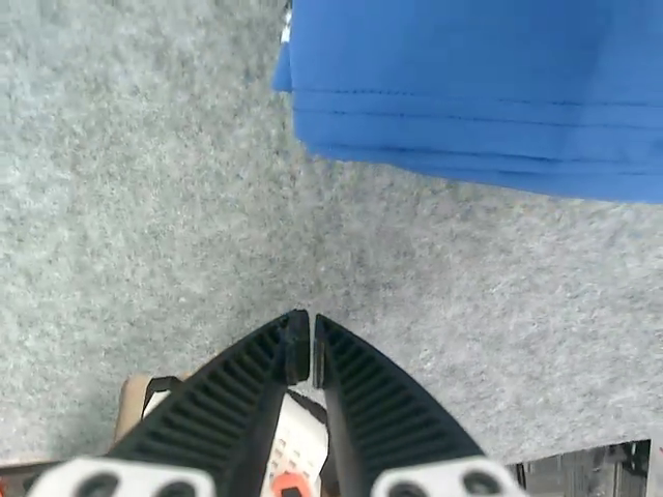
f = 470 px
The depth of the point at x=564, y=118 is 14.8 cm.
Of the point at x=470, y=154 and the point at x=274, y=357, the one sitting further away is the point at x=470, y=154.
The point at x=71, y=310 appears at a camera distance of 23.8 cm.
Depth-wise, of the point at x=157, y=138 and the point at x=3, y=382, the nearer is the point at x=157, y=138.
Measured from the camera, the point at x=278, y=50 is 18.3 cm away.
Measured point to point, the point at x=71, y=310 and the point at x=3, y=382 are 7.2 cm apart.
